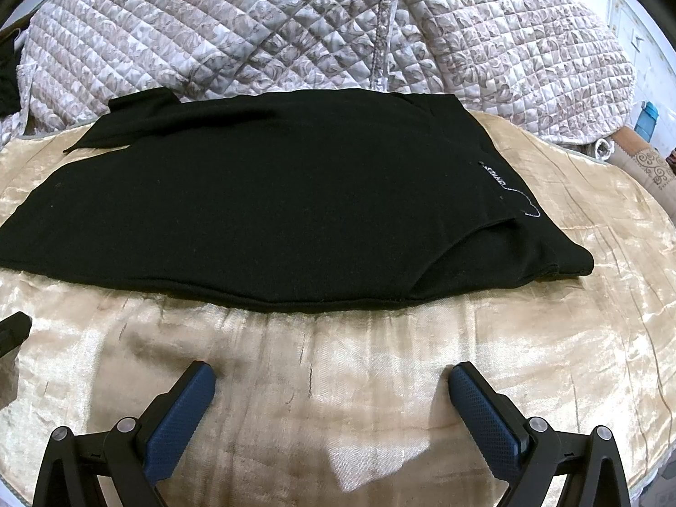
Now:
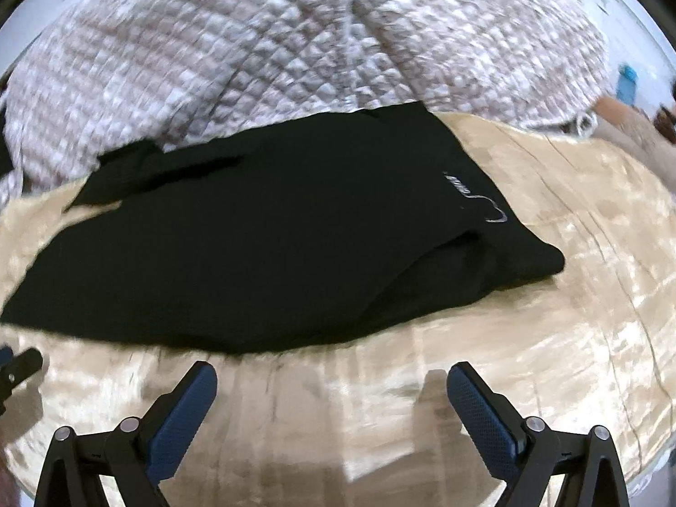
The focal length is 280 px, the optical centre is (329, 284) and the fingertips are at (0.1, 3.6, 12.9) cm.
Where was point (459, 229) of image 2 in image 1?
[502, 215]
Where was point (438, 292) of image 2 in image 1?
[486, 272]
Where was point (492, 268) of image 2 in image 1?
[535, 257]
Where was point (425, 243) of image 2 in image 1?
[472, 221]
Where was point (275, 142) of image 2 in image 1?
[310, 103]
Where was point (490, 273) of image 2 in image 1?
[534, 261]
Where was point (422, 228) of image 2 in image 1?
[468, 207]
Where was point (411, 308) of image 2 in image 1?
[461, 284]
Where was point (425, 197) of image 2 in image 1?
[466, 179]
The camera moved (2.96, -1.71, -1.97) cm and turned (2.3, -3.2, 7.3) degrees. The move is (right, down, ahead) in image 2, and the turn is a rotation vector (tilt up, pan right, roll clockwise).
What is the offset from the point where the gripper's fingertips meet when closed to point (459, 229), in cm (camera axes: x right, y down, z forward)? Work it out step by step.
Match in image 1: (502, 215)
Lens distortion: too large to triangulate
Depth by eye ≈ 17.1 cm
Right of the camera ≈ 8.7 cm
Down from the camera ≈ -3.7 cm
From the fingertips = (right, down, depth) − fingertips = (8.7, -3.7, 17.1) − (0.1, 3.6, 12.9) = (8.6, -7.3, 4.2) cm
Between the fingers? no
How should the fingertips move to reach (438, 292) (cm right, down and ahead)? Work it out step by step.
Match in image 1: (486, 272)
Lens distortion: too large to triangulate
Depth by eye ≈ 14.4 cm
Right of the camera ≈ 5.9 cm
Down from the camera ≈ 0.4 cm
From the fingertips = (right, down, depth) − fingertips = (5.9, 0.4, 14.4) − (0.1, 3.6, 12.9) = (5.8, -3.2, 1.5) cm
Between the fingers? no
